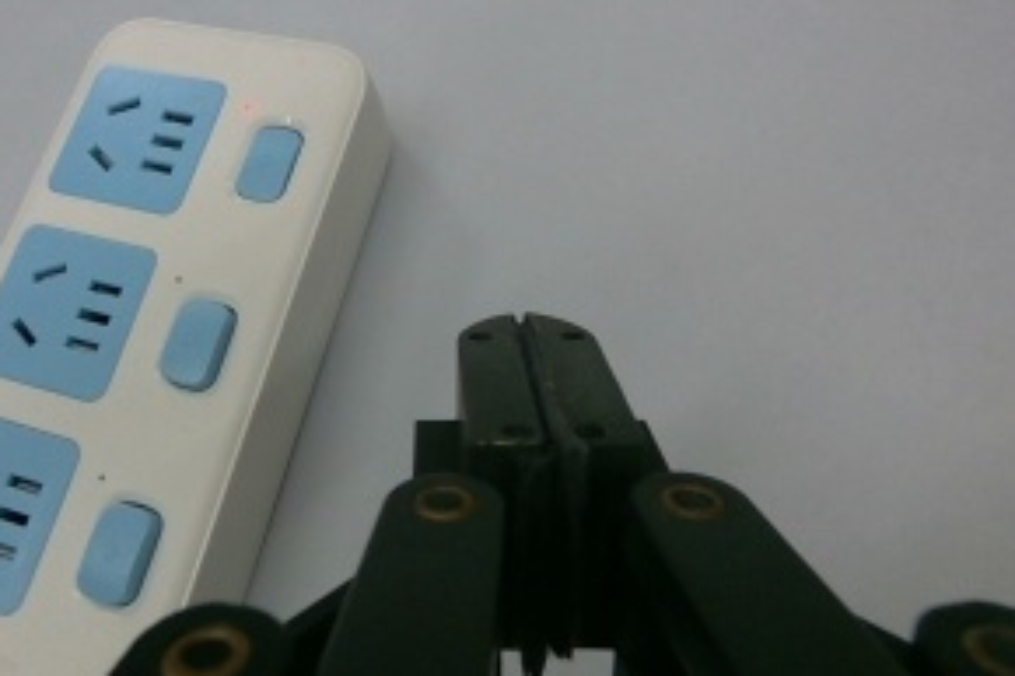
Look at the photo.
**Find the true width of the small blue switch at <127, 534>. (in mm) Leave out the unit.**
12

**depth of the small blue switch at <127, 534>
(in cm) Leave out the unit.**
14.1

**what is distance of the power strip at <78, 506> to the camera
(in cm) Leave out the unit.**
14.6

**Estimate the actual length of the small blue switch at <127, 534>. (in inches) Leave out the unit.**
0.7

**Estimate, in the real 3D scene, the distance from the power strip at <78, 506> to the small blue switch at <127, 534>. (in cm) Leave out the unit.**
1.3

